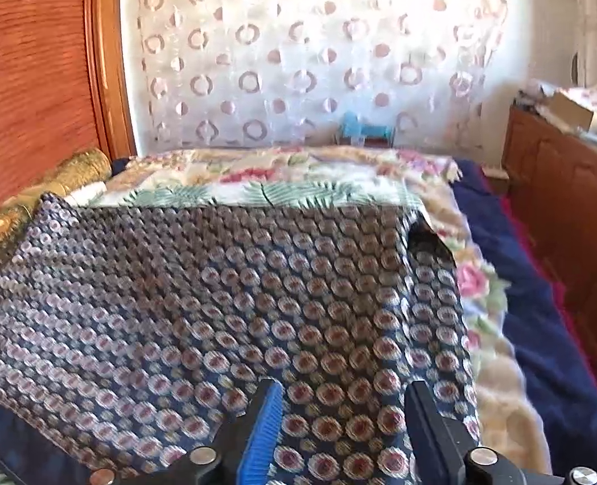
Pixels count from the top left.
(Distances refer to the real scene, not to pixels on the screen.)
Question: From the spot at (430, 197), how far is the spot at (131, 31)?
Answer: The real-world distance between the spot at (430, 197) and the spot at (131, 31) is approximately 2.176 m.

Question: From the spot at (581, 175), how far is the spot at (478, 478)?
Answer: The real-world distance between the spot at (581, 175) and the spot at (478, 478) is approximately 1.515 m.

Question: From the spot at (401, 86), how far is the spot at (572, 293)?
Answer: The real-world distance between the spot at (401, 86) and the spot at (572, 293) is approximately 1.406 m.

